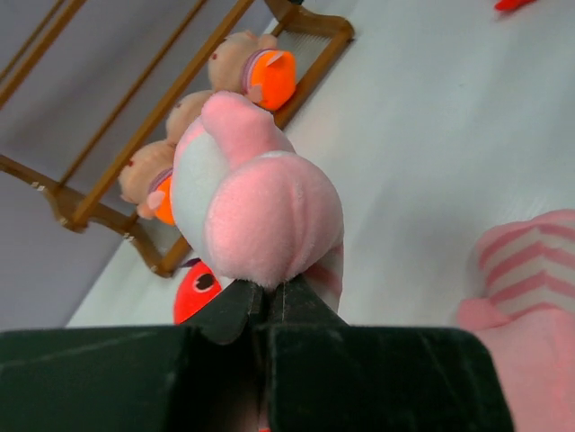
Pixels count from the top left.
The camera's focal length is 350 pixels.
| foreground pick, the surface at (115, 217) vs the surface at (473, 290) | surface at (473, 290) |
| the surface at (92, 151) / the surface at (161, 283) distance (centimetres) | 24.1 |
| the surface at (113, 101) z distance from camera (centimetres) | 57.3 |
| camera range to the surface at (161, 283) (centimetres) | 56.2 |
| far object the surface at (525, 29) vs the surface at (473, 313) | surface at (525, 29) |
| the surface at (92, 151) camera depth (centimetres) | 56.4 |
